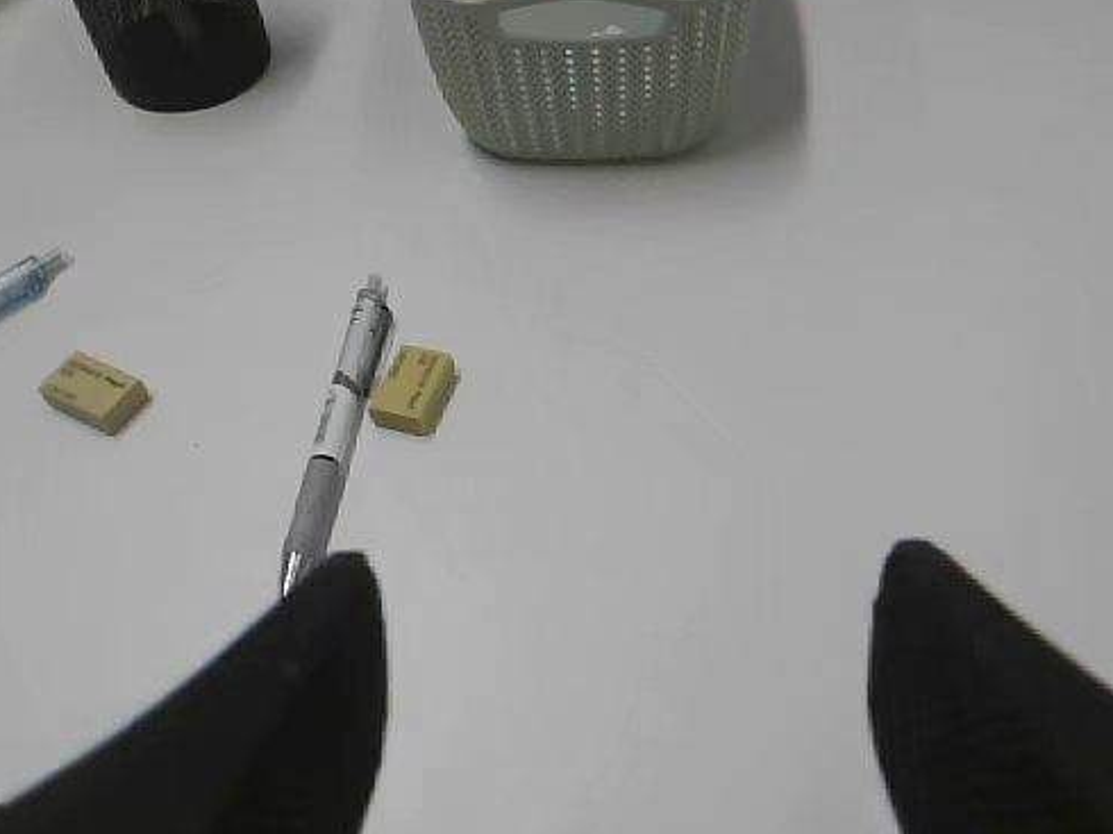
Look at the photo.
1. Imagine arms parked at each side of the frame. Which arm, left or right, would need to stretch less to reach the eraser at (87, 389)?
left
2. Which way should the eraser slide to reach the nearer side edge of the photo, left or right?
left
